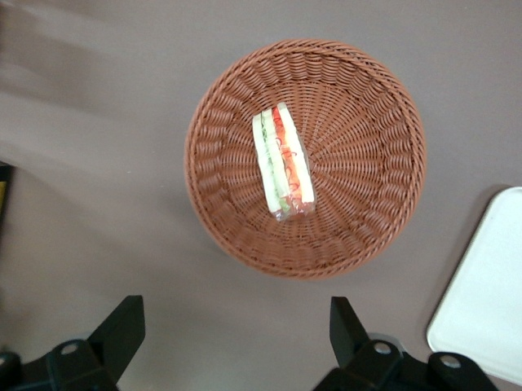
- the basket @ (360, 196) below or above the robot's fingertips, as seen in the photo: Above.
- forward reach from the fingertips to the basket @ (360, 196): 26.7 cm.
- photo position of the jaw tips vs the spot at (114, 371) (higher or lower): Higher.
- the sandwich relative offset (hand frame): Right: 3.3 cm / up: 5.4 cm / forward: 18.0 cm.
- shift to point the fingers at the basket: Right: 14.4 cm / up: 1.2 cm.
